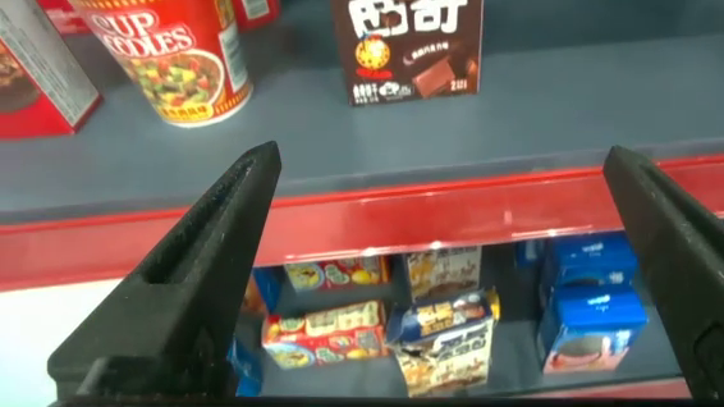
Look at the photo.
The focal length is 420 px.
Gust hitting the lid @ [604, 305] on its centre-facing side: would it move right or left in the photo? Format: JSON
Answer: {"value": "right"}
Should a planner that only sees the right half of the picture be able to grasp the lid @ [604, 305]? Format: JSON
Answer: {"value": "yes"}
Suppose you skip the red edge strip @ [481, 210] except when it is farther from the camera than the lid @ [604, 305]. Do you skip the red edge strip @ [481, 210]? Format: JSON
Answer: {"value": "yes"}
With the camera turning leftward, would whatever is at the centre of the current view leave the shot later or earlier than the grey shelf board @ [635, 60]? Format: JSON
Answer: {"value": "later"}
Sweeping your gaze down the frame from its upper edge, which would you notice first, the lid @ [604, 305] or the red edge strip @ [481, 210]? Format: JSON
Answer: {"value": "the red edge strip"}
